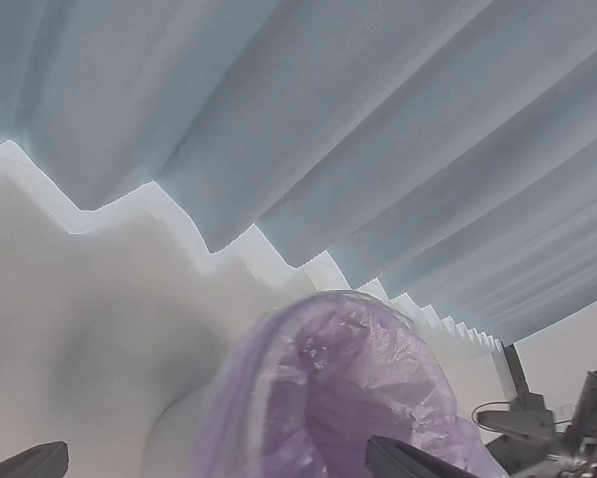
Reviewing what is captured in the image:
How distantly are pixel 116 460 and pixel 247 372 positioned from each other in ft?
0.718

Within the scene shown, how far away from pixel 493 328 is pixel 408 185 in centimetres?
146.6

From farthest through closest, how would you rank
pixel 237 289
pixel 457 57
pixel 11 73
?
pixel 237 289 > pixel 457 57 > pixel 11 73

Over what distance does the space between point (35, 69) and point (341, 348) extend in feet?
1.385

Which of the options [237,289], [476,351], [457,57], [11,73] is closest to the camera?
[11,73]

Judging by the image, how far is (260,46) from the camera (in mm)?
356

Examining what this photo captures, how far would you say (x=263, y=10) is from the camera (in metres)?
0.315

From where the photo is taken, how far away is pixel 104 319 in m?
0.319

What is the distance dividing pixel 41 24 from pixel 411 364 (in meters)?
0.486

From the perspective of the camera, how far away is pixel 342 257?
2.367 ft

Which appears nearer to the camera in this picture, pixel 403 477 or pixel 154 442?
pixel 403 477

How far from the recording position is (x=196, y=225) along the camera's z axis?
51.5 centimetres

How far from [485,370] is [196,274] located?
1552 mm

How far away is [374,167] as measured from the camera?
1.601 ft

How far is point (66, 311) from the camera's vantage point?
28.9 centimetres

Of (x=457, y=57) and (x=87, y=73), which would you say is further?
(x=457, y=57)

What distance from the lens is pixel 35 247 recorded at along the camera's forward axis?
11.69 inches

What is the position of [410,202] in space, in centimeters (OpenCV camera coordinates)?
(21.6, -7.2, 63.1)

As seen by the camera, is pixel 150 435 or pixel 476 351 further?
pixel 476 351

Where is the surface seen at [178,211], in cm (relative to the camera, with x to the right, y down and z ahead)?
(-19.3, -5.0, 50.5)

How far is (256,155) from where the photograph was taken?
40.5cm

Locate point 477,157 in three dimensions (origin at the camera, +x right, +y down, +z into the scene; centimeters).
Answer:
(32.3, -14.9, 56.3)

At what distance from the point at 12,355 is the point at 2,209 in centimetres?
18.9
